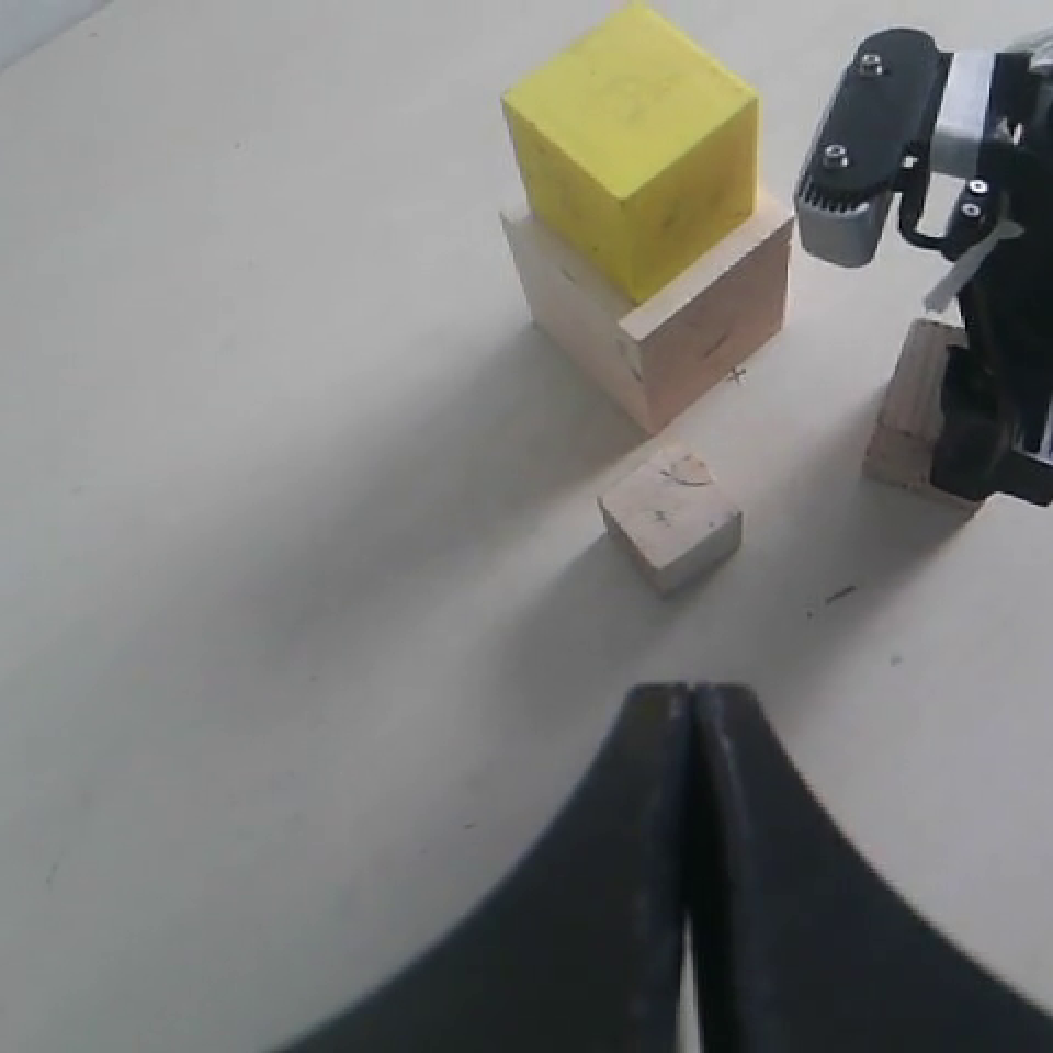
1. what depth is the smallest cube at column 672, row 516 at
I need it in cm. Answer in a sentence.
Relative to the camera, the smallest cube at column 672, row 516 sits at a depth of 39.8 cm.
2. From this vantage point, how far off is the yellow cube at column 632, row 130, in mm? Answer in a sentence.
From where the picture was taken, the yellow cube at column 632, row 130 is about 341 mm away.
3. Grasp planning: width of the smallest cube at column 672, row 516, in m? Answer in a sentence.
The span of the smallest cube at column 672, row 516 from edge to edge is 0.041 m.
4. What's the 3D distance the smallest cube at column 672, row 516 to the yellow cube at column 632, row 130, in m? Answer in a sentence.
The actual distance between the smallest cube at column 672, row 516 and the yellow cube at column 632, row 130 is close to 0.137 m.
